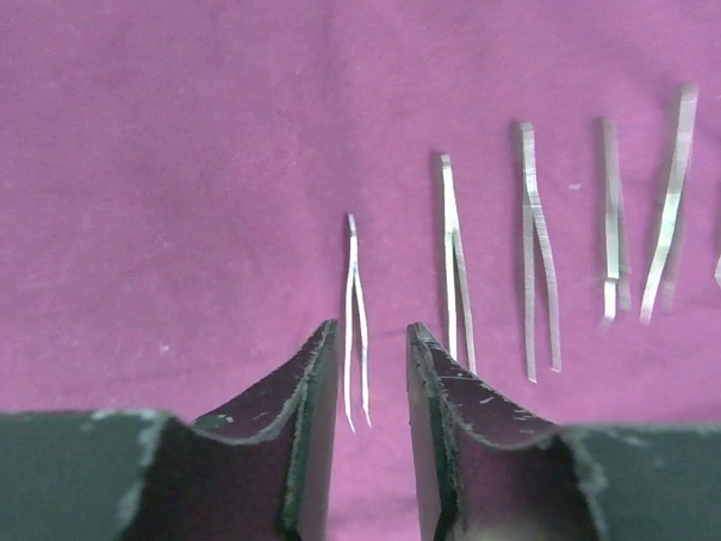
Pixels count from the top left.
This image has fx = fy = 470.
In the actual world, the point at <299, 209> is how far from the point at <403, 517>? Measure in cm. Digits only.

18.0

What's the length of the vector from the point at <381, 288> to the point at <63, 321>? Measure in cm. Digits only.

13.6

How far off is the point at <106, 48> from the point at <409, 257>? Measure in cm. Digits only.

14.8

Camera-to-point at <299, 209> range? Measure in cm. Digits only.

20.4

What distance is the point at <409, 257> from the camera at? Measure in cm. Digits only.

22.2

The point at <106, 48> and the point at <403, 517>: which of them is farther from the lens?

point at <403, 517>

